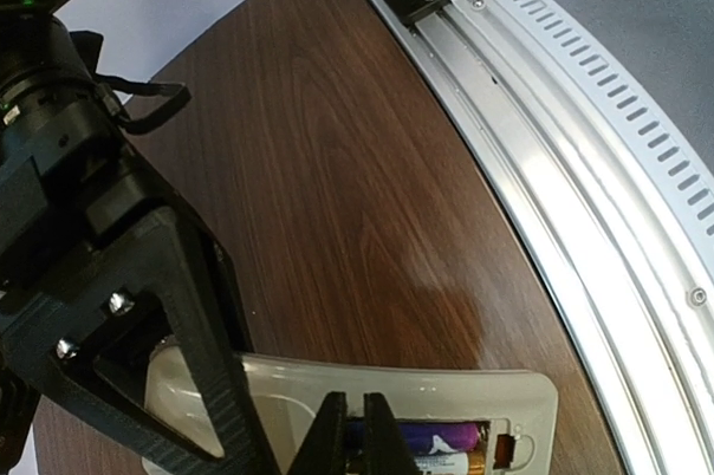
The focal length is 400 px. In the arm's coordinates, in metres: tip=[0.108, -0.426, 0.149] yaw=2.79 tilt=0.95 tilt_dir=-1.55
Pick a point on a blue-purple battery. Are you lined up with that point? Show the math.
Blue-purple battery: pixel (436, 436)
Going straight down, the gripper lands at: (368, 407)
Gap right in the picture ≈ 0.015 m
Gap up in the picture ≈ -0.010 m
Picture right, in the arm's axes = (cos(yaw), sin(yaw)) = (cos(2.79), sin(2.79)) = (-0.939, 0.344)
Picture up, in the arm's axes = (-sin(yaw), cos(yaw)) = (-0.344, -0.939)
Move = gap right × picture right + gap up × picture up = 0.015 × (-0.939, 0.344) + (-0.010) × (-0.344, -0.939) = (-0.011, 0.015) m
New position = tip + move = (0.108, -0.426) + (-0.011, 0.015) = (0.097, -0.411) m
Distance to move = √((-0.011)² + 0.015²) = 0.019 m
Lined up (within 0.02 m)? 0.019 < 0.02, so yes
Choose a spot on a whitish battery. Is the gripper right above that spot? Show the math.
Whitish battery: pixel (450, 460)
Going straight down, the gripper lands at: (368, 407)
Gap right in the picture ≈ 0.018 m
Gap up in the picture ≈ -0.018 m
Picture right, in the arm's axes = (cos(yaw), sin(yaw)) = (cos(2.79), sin(2.79)) = (-0.939, 0.344)
Picture up, in the arm's axes = (-sin(yaw), cos(yaw)) = (-0.344, -0.939)
Move = gap right × picture right + gap up × picture up = 0.018 × (-0.939, 0.344) + (-0.018) × (-0.344, -0.939) = (-0.011, 0.023) m
New position = tip + move = (0.108, -0.426) + (-0.011, 0.023) = (0.097, -0.403) m
Distance to move = √((-0.011)² + 0.023²) = 0.025 m
Lined up (within 0.02 m)? 0.025 ≥ 0.02, so no
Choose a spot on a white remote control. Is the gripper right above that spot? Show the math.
White remote control: pixel (436, 392)
Going straight down, the gripper lands at: (368, 407)
Gap right in the picture ≈ 0.016 m
Gap up in the picture ≈ 0.004 m
Picture right, in the arm's axes = (cos(yaw), sin(yaw)) = (cos(2.79), sin(2.79)) = (-0.939, 0.344)
Picture up, in the arm's axes = (-sin(yaw), cos(yaw)) = (-0.344, -0.939)
Move = gap right × picture right + gap up × picture up = 0.016 × (-0.939, 0.344) + 0.004 × (-0.344, -0.939) = (-0.016, 0.002) m
New position = tip + move = (0.108, -0.426) + (-0.016, 0.002) = (0.092, -0.424) m
Distance to move = √((-0.016)² + 0.002²) = 0.016 m
Lined up (within 0.02 m)? 0.016 < 0.02, so yes
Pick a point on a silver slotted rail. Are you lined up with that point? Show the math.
Silver slotted rail: pixel (578, 121)
Going straight down, the gripper lands at: (368, 407)
Gap right in the picture ≈ 0.095 m
Gap up in the picture ≈ 0.156 m
Picture right, in the arm's axes = (cos(yaw), sin(yaw)) = (cos(2.79), sin(2.79)) = (-0.939, 0.344)
Picture up, in the arm's axes = (-sin(yaw), cos(yaw)) = (-0.344, -0.939)
Move = gap right × picture right + gap up × picture up = 0.095 × (-0.939, 0.344) + 0.156 × (-0.344, -0.939) = (-0.143, -0.114) m
New position = tip + move = (0.108, -0.426) + (-0.143, -0.114) = (-0.035, -0.540) m
Distance to move = √((-0.143)² + (-0.114)²) = 0.183 m
Lined up (within 0.02 m)? 0.183 ≥ 0.02, so no
